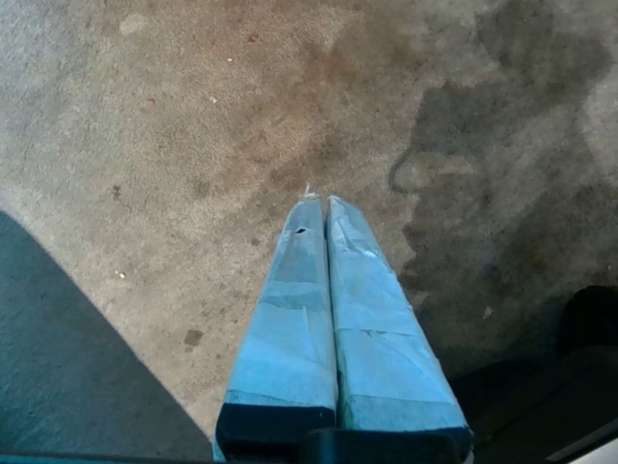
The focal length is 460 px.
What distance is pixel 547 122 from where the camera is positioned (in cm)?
47.8

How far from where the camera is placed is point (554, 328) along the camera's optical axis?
20.84 inches

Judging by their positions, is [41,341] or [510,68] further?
[41,341]

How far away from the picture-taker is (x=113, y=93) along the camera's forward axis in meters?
0.455

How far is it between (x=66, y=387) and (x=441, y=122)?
0.520 m

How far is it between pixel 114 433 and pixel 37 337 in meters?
0.148

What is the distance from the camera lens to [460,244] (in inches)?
19.83

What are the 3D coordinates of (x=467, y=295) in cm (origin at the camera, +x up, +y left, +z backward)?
(-7.0, -17.3, -51.7)

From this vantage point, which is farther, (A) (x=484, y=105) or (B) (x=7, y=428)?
(B) (x=7, y=428)

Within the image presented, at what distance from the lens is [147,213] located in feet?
1.586

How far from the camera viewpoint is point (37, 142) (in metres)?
0.463

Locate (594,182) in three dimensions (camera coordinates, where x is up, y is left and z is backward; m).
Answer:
(0.051, -0.295, -0.494)

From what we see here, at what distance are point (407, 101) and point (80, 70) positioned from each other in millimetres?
332

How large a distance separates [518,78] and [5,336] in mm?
628

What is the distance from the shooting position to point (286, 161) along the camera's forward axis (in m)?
0.477

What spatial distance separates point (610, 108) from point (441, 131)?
168 millimetres

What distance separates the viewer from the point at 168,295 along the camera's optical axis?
1.655 feet

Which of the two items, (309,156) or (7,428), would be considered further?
(7,428)

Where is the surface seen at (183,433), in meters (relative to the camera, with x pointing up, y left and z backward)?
(-0.244, 0.152, -0.543)

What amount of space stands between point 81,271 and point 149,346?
11.5cm

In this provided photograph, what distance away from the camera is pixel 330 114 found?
0.468 m
